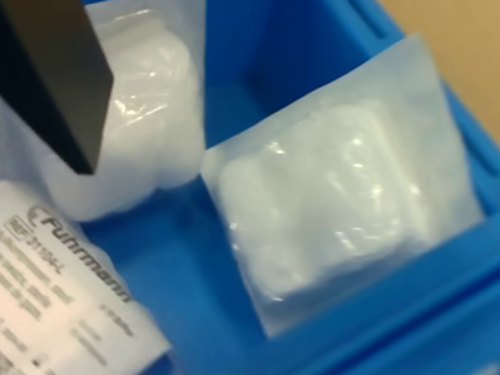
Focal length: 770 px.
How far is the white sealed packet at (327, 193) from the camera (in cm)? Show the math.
Physical size ≈ 7.7 cm
Edge pixels: (232, 247), (455, 123)
Size in pixels = √((455 - 232)² + (247 - 123)²) = 255 px
Depth = focal length · physical size / size in pixels = 770 · 7.7 / 255 = 23.3 cm
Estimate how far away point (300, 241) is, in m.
0.229
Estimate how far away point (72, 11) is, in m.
0.106
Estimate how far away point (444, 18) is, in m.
0.335
